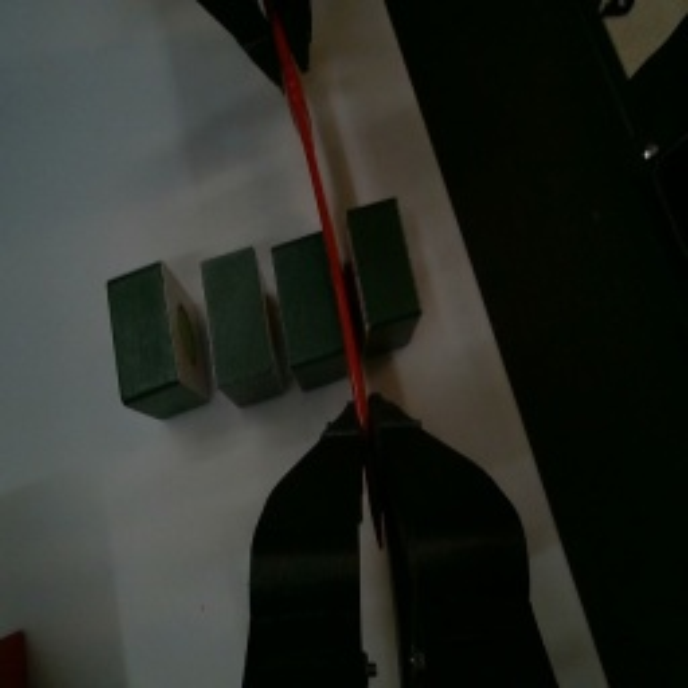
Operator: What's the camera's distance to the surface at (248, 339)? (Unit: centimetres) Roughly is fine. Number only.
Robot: 13
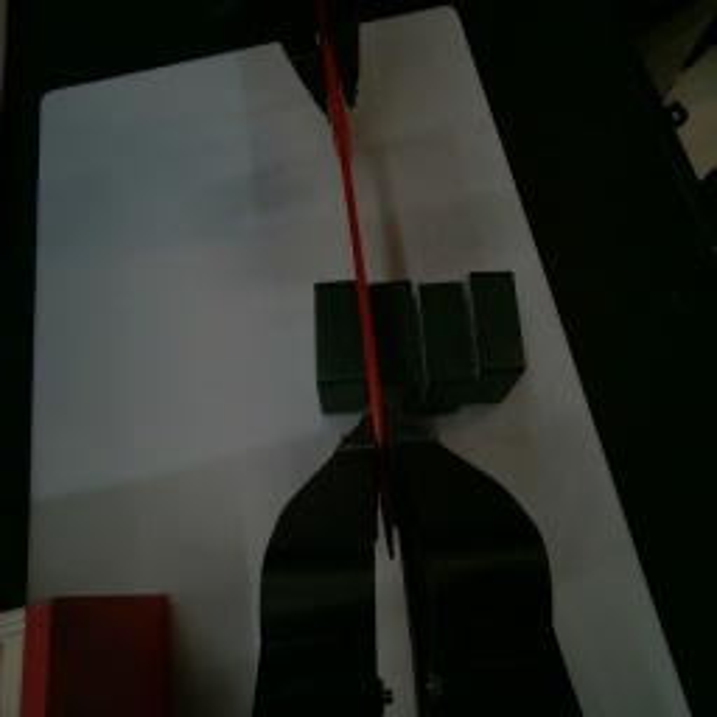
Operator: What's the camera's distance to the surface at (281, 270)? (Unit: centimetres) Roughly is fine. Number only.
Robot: 21
